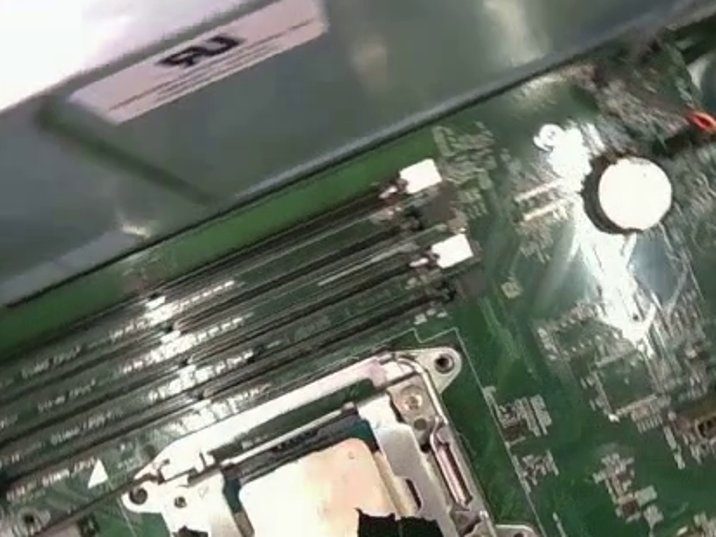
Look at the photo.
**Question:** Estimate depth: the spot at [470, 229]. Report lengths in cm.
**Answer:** About 19 centimetres.

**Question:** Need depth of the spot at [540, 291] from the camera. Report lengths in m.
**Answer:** About 0.20 metres.

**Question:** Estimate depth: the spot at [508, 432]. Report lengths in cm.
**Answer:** About 20 centimetres.

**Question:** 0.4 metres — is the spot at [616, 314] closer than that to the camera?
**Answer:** Yep.

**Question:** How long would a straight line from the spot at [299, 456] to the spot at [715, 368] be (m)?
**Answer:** About 0.12 metres.

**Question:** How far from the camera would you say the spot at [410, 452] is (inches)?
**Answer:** About 7 inches.

